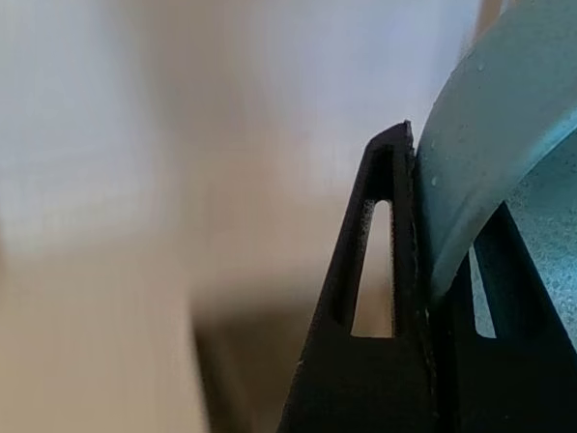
The distance of the surface at (361, 106) from the surface at (324, 149) is about 1.9 inches.
From the viewpoint of this photo, the surface at (467, 12) is 18.7 inches away.
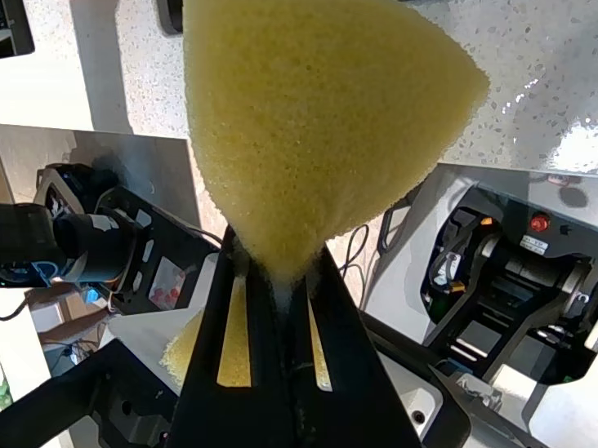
The distance of the surface at (55, 37) from the surface at (567, 32) is about 22.3 inches.
From the viewpoint of this photo, the surface at (476, 364) is 36.5 inches away.
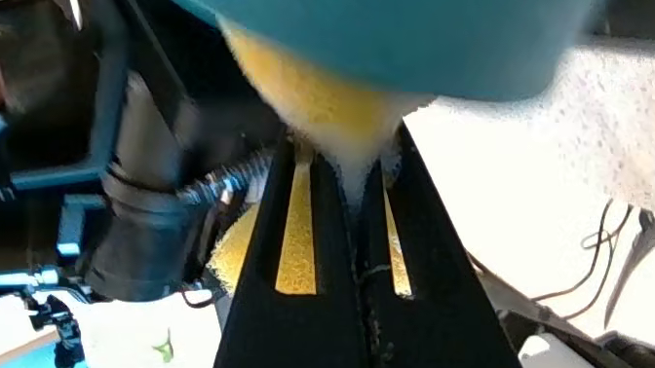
The distance of the surface at (180, 328) from the surface at (151, 290) is about 57.7 inches.
From the viewpoint of this photo, the surface at (173, 261) is 9.9 inches away.
